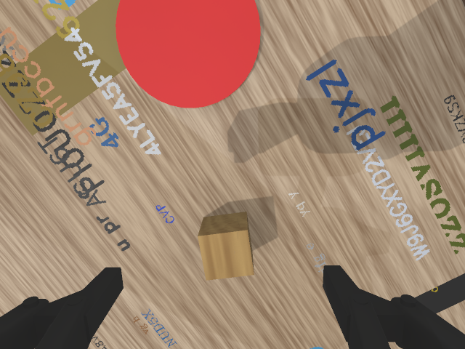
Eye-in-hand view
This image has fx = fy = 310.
**how much do we shift the wrist sideways to center the fingers on the point at (196, 57)
No need to be exact.**
Left: 2 centimeters

**how much do we shift the wrist sideways to center the fingers on the point at (21, 70)
No need to be exact.**
Left: 13 centimeters

**how much do we shift the wrist sideways to center the fingers on the point at (461, 25)
No need to be exact.**
Right: 14 centimeters

**The gripper tips — how far from the block? No need to be exact.**
About 6 centimeters

**What lateral and vertical jog brings the TCP onto the line toward the coaster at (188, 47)? No need to be exact.**
Left: 2 centimeters, then up: 10 centimeters

**The point at (196, 57) - up or down from the gripper axis in the wrist image?**
Up

